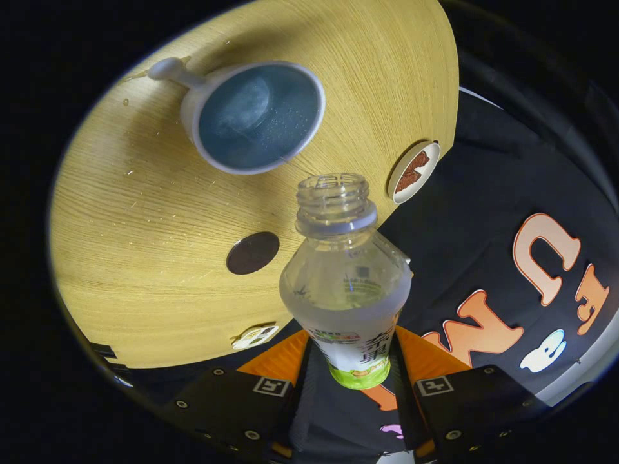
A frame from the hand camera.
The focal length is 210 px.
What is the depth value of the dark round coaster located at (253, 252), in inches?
Looks like 15.4 in.
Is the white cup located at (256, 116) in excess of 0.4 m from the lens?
no
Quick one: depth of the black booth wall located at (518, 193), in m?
I'd estimate 0.447 m.
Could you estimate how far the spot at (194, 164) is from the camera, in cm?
About 20.8 cm.
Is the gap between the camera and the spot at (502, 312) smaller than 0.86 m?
yes
